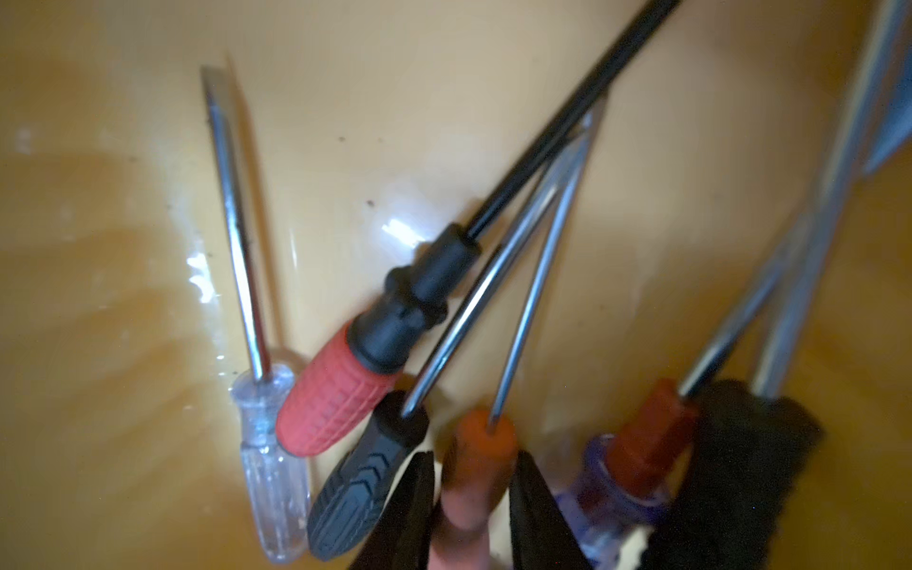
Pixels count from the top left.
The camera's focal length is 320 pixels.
L/R of the grey-black handle seen at x=362, y=485 w.r.t. gripper:
left
Hand cam up/down from the tool axis for the orange-handled screwdriver seen at x=478, y=445:
up
